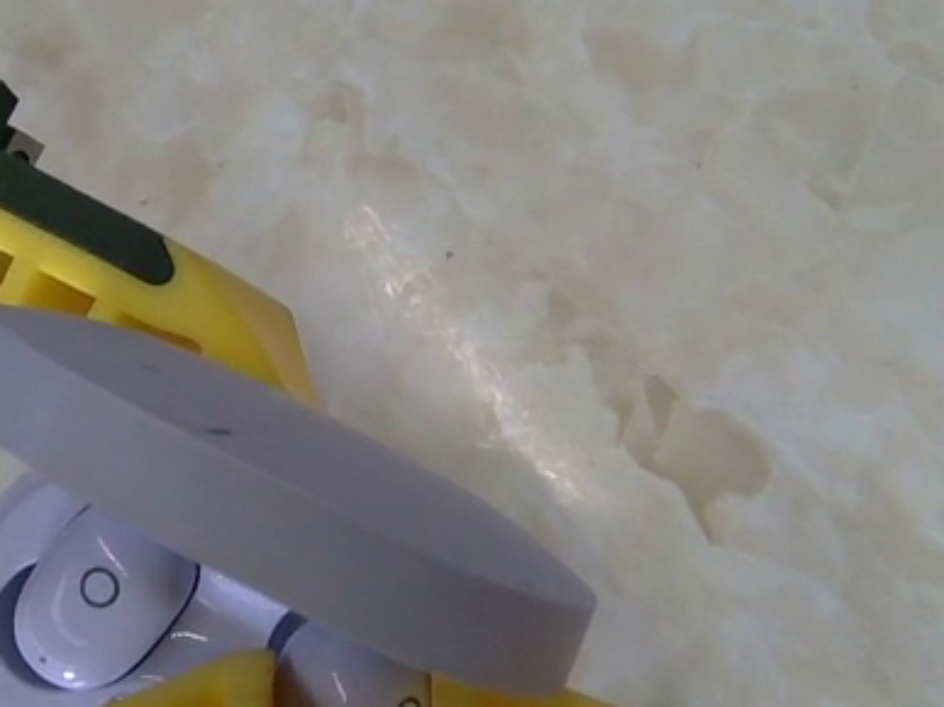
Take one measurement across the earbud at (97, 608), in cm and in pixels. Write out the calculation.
Physical span ≈ 1.5 cm
Edges: (35, 571), (154, 643)
Span in pixels = √((154 − 35)² + (643 − 571)²) = 139 px
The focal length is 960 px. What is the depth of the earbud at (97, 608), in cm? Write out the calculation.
Depth = focal length × physical span ÷ span in pixels = 960 × 1.5 ÷ 139 = 10.4 cm
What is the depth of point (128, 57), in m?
0.33
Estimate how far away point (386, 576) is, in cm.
6.6
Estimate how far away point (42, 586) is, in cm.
10.0
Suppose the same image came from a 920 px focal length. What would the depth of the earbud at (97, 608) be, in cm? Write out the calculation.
Depth = focal length × physical span ÷ span in pixels = 920 × 1.5 ÷ 139 = 9.9 cm
